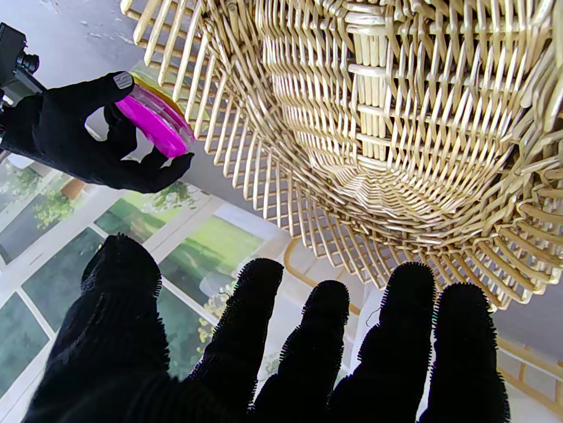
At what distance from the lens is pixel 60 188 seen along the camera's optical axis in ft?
2.786

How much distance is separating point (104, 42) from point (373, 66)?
0.379 m

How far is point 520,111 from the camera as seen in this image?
0.492ft

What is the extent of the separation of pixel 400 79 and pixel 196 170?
1.773 feet

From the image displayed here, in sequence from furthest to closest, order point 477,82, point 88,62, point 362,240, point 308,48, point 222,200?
point 222,200
point 88,62
point 362,240
point 308,48
point 477,82

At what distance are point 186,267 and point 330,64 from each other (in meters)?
0.520

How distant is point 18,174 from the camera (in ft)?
3.043

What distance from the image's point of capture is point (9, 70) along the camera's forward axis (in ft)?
0.892

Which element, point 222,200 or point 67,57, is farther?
point 222,200

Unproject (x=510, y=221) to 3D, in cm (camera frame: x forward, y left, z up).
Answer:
(17.6, -12.5, -0.5)

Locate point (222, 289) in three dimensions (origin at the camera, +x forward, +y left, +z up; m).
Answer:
(0.575, 0.107, -0.141)

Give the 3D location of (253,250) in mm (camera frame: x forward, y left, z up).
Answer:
(603, 53, -74)

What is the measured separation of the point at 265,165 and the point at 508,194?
181mm

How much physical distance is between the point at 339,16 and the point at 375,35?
0.021 m

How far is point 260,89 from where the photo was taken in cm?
23.1

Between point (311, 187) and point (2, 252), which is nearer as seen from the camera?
point (311, 187)

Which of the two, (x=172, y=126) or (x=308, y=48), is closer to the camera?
(x=308, y=48)

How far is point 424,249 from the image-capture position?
26.5 cm

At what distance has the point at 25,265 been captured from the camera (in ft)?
2.379

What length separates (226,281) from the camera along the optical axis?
583mm

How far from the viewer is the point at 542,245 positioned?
0.475 feet

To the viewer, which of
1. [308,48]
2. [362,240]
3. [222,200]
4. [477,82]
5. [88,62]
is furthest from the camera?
[222,200]

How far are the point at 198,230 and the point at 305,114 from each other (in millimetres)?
482
